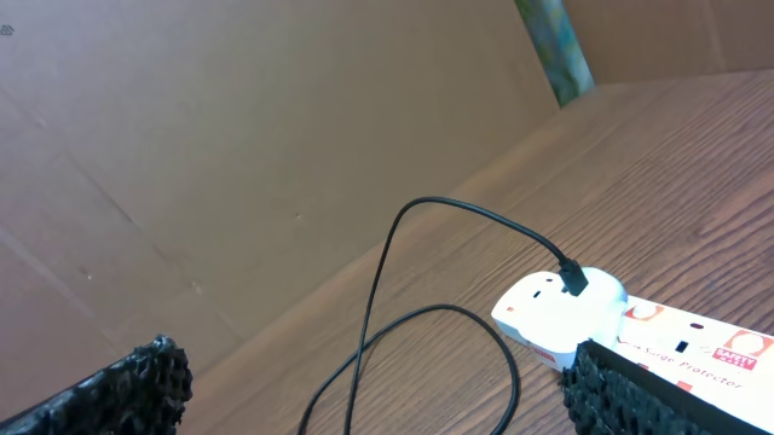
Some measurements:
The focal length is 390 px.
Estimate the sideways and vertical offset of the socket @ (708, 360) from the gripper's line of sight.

0.177 m right, 0.090 m down

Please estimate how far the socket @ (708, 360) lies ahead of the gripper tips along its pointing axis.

0.090 m

